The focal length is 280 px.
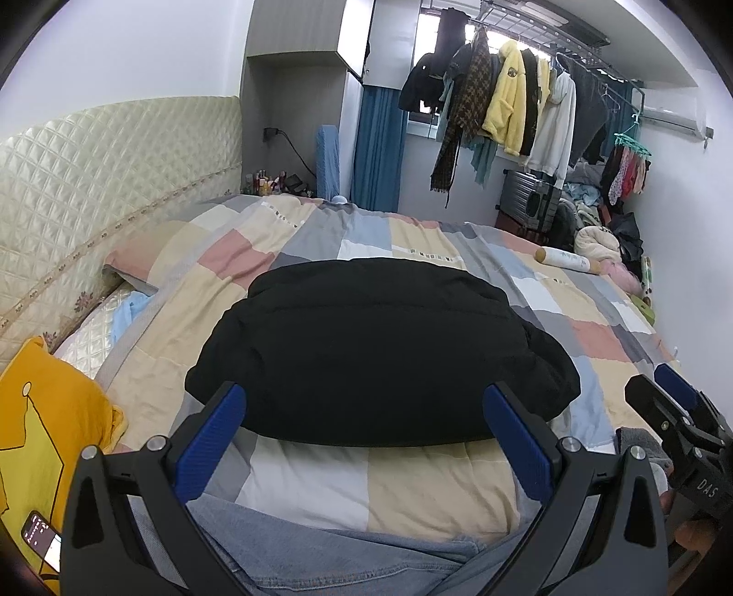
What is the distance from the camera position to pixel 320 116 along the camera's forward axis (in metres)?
1.347

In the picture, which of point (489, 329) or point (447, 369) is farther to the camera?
point (489, 329)

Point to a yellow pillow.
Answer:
(51, 413)

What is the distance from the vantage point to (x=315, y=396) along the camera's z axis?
0.282 meters

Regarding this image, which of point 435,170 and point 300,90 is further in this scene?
point 435,170

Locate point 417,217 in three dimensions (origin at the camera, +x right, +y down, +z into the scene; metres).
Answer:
(0.504, -0.787, 2.512)

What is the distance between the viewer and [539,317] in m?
0.651

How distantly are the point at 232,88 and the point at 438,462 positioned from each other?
159.0 cm

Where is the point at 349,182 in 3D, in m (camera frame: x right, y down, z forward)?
(-0.108, -0.981, 2.164)

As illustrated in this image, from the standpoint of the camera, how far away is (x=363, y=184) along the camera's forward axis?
2.241m

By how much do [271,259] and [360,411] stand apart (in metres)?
0.561

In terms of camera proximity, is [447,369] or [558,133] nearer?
[447,369]

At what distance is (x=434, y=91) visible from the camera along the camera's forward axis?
1459 millimetres

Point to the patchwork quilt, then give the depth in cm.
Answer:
(412,486), 31.2 cm

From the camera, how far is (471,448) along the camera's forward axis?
360mm

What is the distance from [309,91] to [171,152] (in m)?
0.978

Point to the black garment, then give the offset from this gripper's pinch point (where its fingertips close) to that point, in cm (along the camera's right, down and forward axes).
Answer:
(381, 348), offset (2.1, 1.7, 18.1)

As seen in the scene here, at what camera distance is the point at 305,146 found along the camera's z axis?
144.6cm

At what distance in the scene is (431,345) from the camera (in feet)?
1.049

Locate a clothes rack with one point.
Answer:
(540, 27)

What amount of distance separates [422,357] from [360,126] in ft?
7.325
